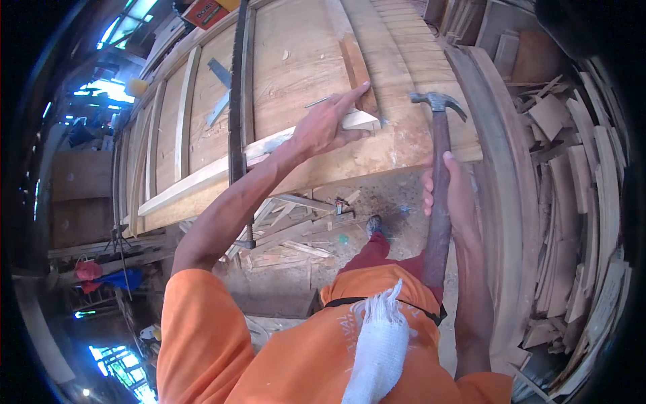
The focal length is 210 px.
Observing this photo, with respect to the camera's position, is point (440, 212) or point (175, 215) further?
point (175, 215)

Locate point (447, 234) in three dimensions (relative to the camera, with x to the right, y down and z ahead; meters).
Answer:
(0.194, 0.031, 0.281)

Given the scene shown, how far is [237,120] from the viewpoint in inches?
16.44

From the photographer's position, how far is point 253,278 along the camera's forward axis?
1.86 metres

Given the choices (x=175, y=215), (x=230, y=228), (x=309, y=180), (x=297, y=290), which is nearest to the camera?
(x=230, y=228)

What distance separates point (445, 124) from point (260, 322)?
60.10 inches

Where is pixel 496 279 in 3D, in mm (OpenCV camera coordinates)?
(1110, 414, 924)

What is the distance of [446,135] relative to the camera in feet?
0.91

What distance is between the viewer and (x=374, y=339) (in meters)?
0.16

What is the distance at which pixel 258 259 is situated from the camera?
1817mm

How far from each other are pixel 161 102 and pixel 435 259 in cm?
120.9

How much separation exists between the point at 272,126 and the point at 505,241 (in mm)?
1316

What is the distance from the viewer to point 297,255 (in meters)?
1.68

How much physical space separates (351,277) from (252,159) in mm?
364

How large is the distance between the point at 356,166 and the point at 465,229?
0.766 feet

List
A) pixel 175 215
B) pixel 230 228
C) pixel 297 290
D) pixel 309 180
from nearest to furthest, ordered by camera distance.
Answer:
pixel 230 228, pixel 309 180, pixel 175 215, pixel 297 290

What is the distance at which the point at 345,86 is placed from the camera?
38.8cm

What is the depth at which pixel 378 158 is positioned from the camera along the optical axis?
378mm

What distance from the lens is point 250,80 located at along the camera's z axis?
18.03 inches

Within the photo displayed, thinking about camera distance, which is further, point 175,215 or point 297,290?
point 297,290

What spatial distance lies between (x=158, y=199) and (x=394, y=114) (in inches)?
31.71

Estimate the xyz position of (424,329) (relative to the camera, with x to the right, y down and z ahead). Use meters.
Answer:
(0.207, 0.234, 0.340)
